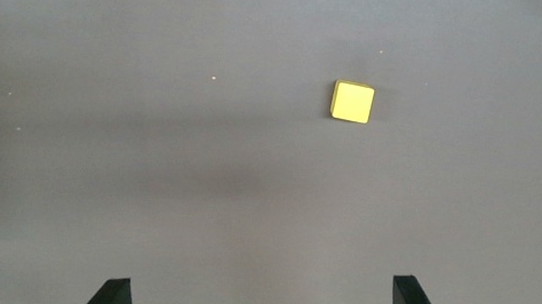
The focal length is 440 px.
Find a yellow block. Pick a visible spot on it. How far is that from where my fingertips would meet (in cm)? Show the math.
Where the fingertips would meet: at (262, 285), depth ≈ 16.4 cm
Yellow block: at (351, 96), depth ≈ 61.1 cm
Ahead = object depth − fingertip depth = 61.1 − 16.4 = 44.7 cm
Right of the fingertips ≈ 9.3 cm
Down from the fingertips ≈ -9.8 cm
Total distance = √(ahead² + right² + down²) = √(44.7² + 9.3² + (-9.8)²) = 46.7 cm
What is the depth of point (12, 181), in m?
0.70
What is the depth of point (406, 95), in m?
0.66
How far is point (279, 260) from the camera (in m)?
0.71
